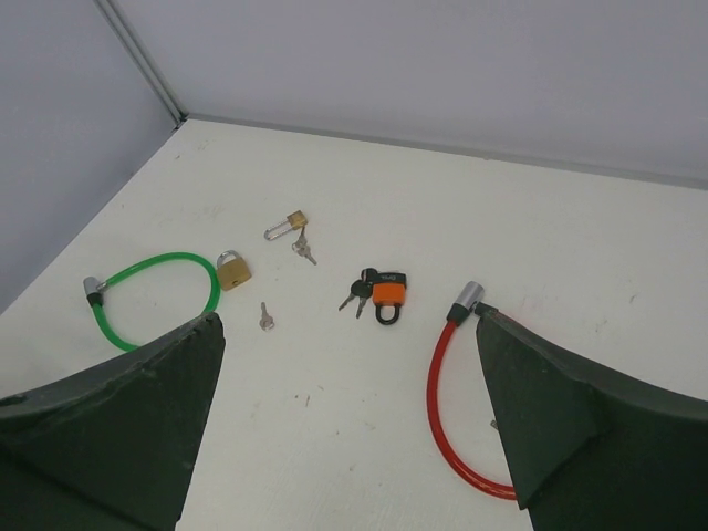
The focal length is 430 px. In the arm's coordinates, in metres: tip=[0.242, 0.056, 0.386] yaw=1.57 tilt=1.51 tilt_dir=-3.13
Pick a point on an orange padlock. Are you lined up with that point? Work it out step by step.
Orange padlock: at (389, 284)
Going straight down, the gripper lands at: (436, 491)
Error right in the image ≈ -0.034 m
Error up in the image ≈ 0.249 m
Image right, in the arm's axes = (cos(yaw), sin(yaw)) = (cos(1.57), sin(1.57)) = (0.001, 1.000)
Image up, in the arm's axes = (-sin(yaw), cos(yaw)) = (-1.000, 0.001)
Move = error right × image right + error up × image up = -0.034 × (0.001, 1.000) + 0.249 × (-1.000, 0.001) = (-0.249, -0.034) m
Target = tip + move = (0.242, 0.056) + (-0.249, -0.034) = (-0.007, 0.022) m
Length of the move = √((-0.249)² + (-0.034)²) = 0.251 m
Lined up (within 0.02 m)? 0.251 ≥ 0.02, so no
